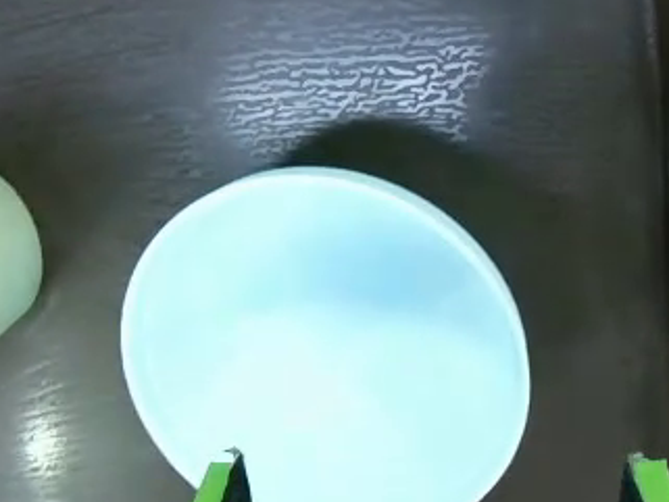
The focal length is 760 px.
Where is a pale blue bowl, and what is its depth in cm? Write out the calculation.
Location: (321, 357)
Endpoints: (150, 241), (508, 467)
Size in the image = sqrt((508 - 150)^2 + (467 - 241)^2) = 423 px
Physical size: about 11.2 cm
Depth = focal length * physical size / size in the image = 760 * 11.2 / 423 = 20.1 cm
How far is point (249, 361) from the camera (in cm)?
20.1
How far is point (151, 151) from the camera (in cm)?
23.8
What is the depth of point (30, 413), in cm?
28.8
